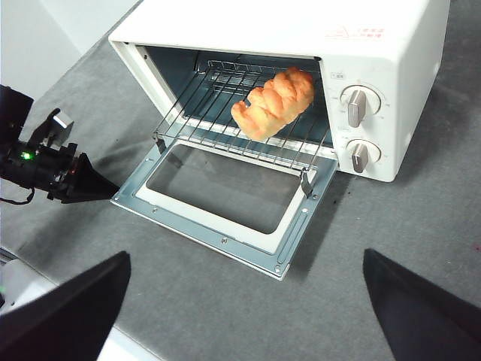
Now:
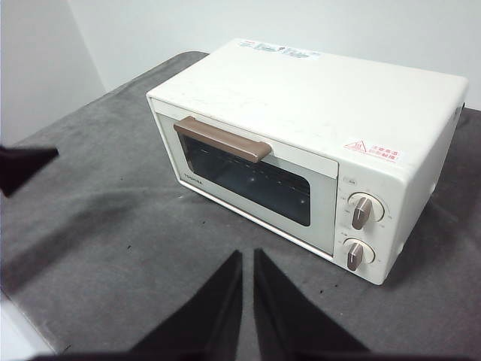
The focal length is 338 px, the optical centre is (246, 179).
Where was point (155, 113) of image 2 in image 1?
[124, 59]
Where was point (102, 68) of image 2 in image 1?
[73, 34]
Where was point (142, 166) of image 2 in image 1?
[133, 122]
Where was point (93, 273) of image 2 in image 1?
[112, 234]
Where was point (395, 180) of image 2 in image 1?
[384, 60]
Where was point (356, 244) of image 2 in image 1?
[359, 145]
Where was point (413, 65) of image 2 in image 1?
out of view
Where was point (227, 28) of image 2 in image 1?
out of view
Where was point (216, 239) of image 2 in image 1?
[221, 176]
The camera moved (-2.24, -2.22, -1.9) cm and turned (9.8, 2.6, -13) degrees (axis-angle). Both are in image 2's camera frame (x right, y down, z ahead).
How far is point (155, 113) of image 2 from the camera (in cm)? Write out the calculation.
Same point in image 1: (124, 59)
Lens distortion: small
Corrected for the turn = (124, 59) rotated by (-9.8, -2.6, 13) degrees = (136, 94)
Parallax in x = 136 - 155 = -19 px
Pixels from centre = 136 - 246 = -110 px
Depth = (focal length × move right - pixels from centre × move ahead) / parallax = (338 × (-2.24) - (-110) × (-1.9)) / (-19) = (-757.12 - 209) / (-19) = -966.12 / (-19) = 50.8 cm
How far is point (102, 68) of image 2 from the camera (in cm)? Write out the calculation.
Same point in image 1: (73, 34)
Lens distortion: small
Corrected for the turn = (73, 34) rotated by (-9.8, -2.6, 13) degrees = (95, 61)
Parallax in x = 95 - 102 = -7 px, too small to triangulate
Estimated depth ≈ 140.0 cm
